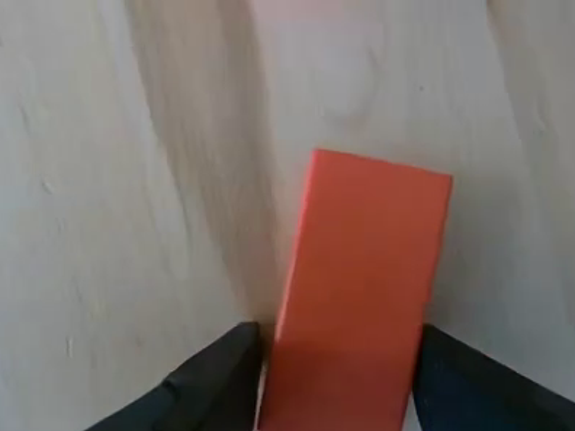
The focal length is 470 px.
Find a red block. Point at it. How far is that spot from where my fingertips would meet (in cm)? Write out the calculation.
Where the fingertips would meet: at (342, 347), depth ≈ 11.0 cm
Red block: at (362, 292), depth ≈ 9.2 cm
Forward = object depth - fingertip depth = 9.2 - 11.0 = -1.8 cm
Right of the fingertips ≈ 0.2 cm
Down from the fingertips ≈ -1.4 cm
Straight-line distance = √(forward² + right² + down²) = √((-1.8)² + 0.2² + (-1.4)²) = 2.3 cm
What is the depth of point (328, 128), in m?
0.106
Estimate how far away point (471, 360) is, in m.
0.086
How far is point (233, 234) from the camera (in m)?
0.106
